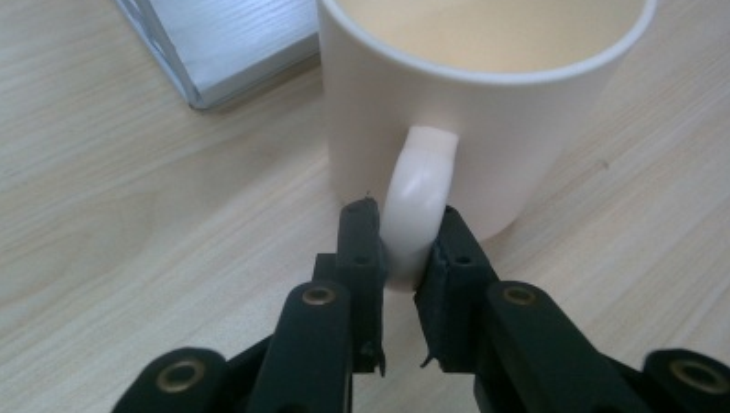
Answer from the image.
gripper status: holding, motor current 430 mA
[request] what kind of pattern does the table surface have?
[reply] Light wood grain
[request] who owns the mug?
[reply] Can't tell who owns it from a photo.
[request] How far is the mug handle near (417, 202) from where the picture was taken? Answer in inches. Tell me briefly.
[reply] Somewhere near 3in.
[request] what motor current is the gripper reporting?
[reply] 430 mA
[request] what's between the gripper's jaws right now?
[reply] The mug's handle
